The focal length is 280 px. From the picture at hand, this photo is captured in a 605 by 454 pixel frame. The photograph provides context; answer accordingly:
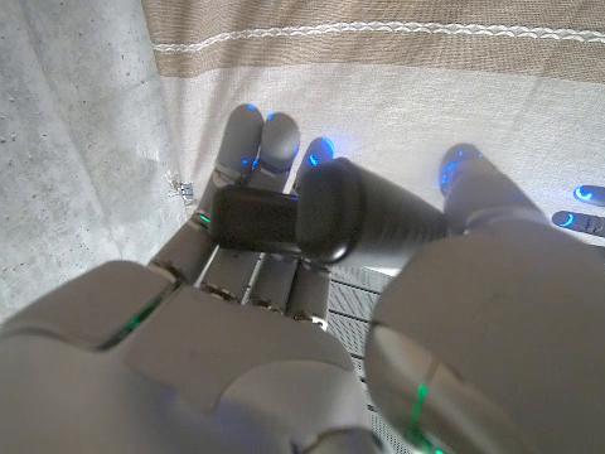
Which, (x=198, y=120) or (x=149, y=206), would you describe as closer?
(x=198, y=120)

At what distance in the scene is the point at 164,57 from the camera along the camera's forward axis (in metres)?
0.574

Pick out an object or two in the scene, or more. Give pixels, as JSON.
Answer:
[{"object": "black handle", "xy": [363, 221]}]

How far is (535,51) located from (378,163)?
270 mm

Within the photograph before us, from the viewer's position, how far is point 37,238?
1.579ft

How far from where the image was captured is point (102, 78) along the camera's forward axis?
0.549 m

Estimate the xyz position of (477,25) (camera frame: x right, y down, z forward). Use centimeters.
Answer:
(25.7, -27.5, 44.5)

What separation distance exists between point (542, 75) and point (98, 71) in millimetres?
770

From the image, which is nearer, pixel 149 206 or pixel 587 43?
pixel 587 43

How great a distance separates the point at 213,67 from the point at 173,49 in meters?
0.082

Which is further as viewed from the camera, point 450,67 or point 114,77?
point 114,77

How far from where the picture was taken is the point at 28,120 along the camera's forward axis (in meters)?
0.426

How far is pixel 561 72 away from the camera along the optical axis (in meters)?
0.456

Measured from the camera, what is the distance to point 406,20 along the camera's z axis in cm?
46.3

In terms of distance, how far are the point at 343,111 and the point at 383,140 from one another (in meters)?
0.096

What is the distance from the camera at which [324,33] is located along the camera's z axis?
49.6cm

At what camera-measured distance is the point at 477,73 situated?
1.574ft

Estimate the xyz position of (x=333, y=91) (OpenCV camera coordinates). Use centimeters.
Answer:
(5.6, -23.7, 54.9)
